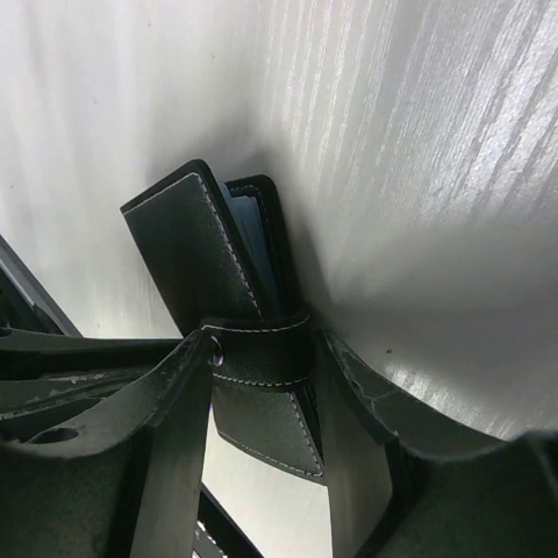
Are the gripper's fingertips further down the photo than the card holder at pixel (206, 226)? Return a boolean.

True

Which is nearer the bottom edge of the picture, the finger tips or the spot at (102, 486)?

The spot at (102, 486)

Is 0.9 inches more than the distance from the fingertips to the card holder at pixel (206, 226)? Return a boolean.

False

